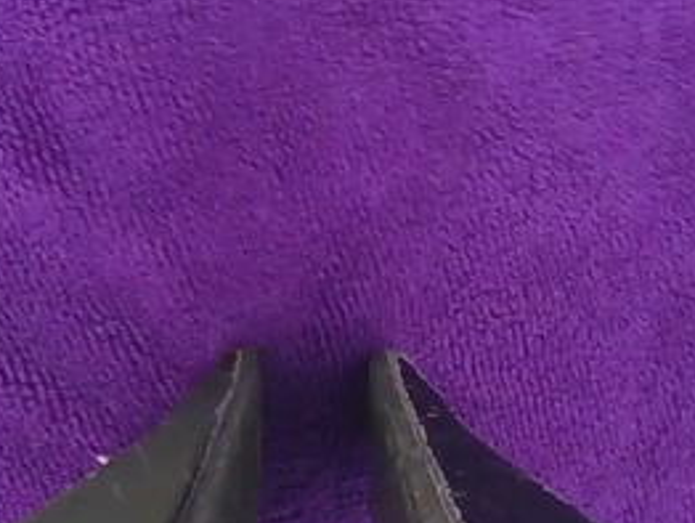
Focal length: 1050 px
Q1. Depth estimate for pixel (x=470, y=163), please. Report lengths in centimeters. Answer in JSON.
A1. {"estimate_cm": 13.8}

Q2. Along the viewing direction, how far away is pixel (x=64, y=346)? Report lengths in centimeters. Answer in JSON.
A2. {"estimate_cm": 13.3}

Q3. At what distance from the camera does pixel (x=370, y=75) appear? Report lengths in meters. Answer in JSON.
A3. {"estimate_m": 0.131}

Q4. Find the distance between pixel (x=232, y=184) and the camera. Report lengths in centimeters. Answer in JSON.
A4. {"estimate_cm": 13.2}

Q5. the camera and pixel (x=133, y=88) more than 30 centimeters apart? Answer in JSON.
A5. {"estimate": false}

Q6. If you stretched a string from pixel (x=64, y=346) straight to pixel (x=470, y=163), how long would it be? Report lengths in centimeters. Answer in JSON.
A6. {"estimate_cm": 5.8}

